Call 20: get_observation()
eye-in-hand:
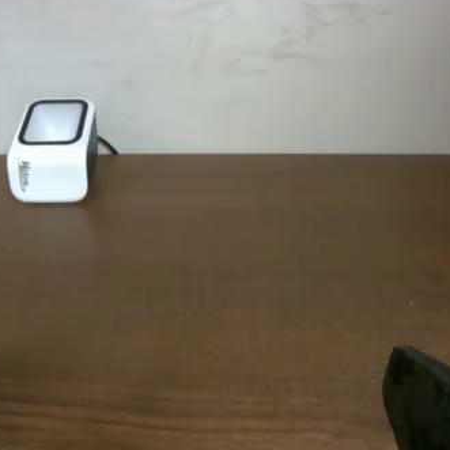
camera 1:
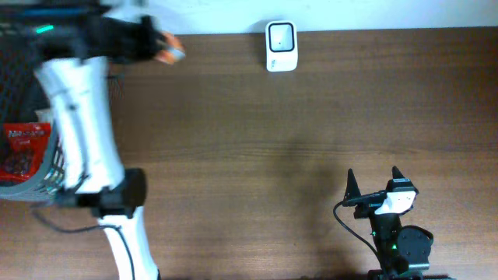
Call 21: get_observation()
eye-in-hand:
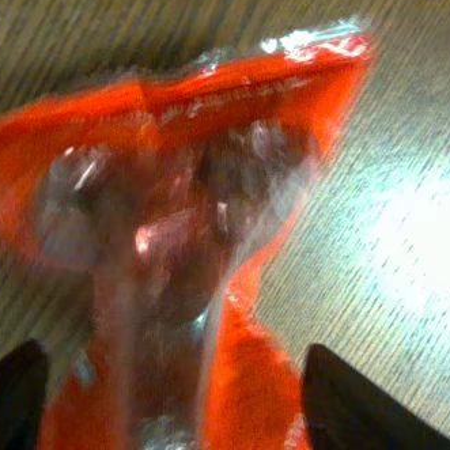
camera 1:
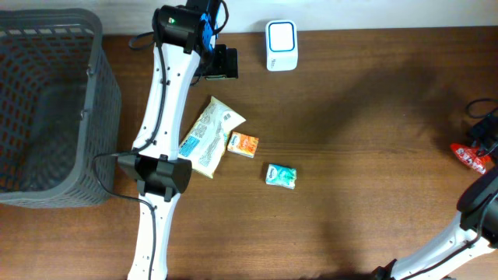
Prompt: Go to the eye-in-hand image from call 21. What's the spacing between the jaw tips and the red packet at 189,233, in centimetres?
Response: About 4.9 centimetres from the red packet at 189,233.

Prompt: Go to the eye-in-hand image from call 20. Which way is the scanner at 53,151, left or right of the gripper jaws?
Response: For the scanner at 53,151, it's left.

